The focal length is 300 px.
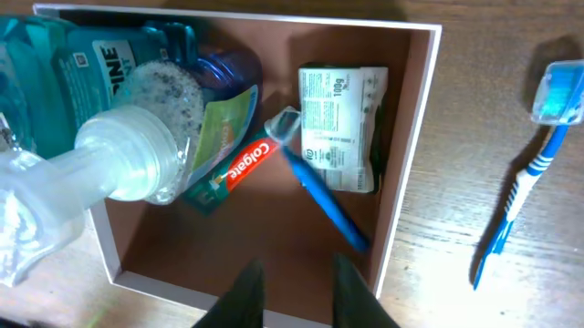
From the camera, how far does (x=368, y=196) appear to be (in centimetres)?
24.3

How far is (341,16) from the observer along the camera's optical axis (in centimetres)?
19.7

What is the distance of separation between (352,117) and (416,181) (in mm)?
80

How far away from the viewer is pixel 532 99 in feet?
0.618

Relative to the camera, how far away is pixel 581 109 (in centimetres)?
17.1

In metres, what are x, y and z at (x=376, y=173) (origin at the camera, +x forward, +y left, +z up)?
(0.207, -0.061, -0.007)

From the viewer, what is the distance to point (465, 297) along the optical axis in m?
0.259

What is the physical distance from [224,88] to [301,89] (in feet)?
0.180

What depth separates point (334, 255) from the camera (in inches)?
10.51

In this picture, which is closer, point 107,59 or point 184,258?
point 107,59

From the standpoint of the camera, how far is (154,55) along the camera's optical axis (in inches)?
7.32

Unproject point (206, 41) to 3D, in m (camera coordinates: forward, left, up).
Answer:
(0.226, 0.063, 0.093)

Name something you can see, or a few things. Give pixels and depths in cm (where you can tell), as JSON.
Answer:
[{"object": "clear bottle", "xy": [119, 169]}, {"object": "mouthwash bottle", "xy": [55, 63], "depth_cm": 12.4}, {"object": "toothpaste tube", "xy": [251, 163], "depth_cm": 23.7}, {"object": "soap packet", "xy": [342, 115], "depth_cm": 19.6}, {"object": "container", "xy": [411, 137], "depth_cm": 13.1}]

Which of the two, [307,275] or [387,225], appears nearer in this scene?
[387,225]

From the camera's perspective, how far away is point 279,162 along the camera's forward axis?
251 mm

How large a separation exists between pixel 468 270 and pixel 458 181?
0.085 meters

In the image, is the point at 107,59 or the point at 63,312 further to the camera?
the point at 63,312

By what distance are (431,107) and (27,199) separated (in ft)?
0.720
